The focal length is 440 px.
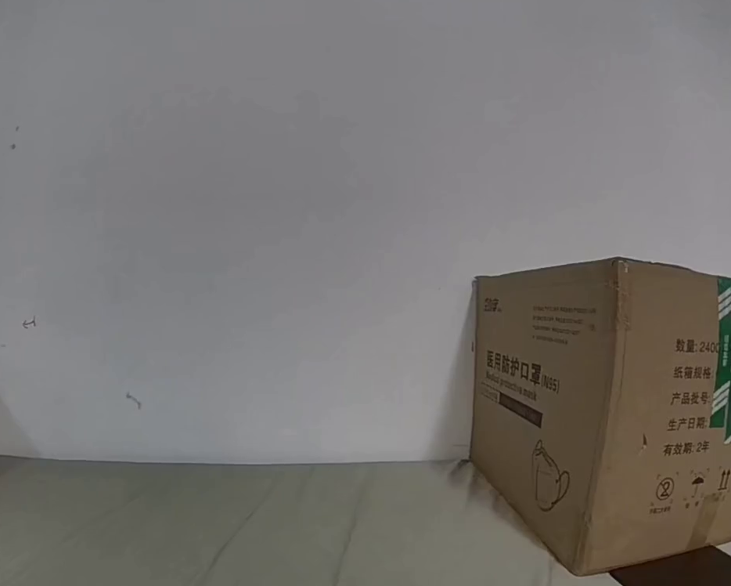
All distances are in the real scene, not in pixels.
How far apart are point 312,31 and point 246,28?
0.19 meters

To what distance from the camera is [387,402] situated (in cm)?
114.2

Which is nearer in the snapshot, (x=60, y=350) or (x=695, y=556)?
(x=695, y=556)

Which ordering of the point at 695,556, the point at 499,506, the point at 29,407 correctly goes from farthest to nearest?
the point at 29,407 > the point at 499,506 > the point at 695,556

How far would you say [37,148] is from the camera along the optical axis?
3.475 feet

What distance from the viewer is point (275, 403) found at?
1.11m

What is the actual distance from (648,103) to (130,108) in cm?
156.9

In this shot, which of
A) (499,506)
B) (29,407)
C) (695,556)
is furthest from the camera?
(29,407)

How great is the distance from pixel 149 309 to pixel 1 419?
0.62 meters

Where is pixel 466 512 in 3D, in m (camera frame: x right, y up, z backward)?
(0.212, -0.437, -0.811)

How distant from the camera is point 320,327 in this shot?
1130mm

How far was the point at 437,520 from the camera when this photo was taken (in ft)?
2.54

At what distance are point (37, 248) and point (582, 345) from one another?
1355 millimetres

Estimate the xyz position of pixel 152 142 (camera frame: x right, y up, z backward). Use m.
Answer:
(-0.567, 0.430, -1.096)

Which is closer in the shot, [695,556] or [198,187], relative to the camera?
[695,556]

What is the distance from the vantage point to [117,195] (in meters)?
1.08

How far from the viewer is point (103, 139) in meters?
1.08

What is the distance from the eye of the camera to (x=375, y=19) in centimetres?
115.7

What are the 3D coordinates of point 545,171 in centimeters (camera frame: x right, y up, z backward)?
(50.5, 35.9, -118.6)

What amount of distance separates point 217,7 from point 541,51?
0.95m

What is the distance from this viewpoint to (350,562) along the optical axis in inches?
24.42

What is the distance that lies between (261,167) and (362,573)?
966 millimetres

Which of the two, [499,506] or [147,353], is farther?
[147,353]
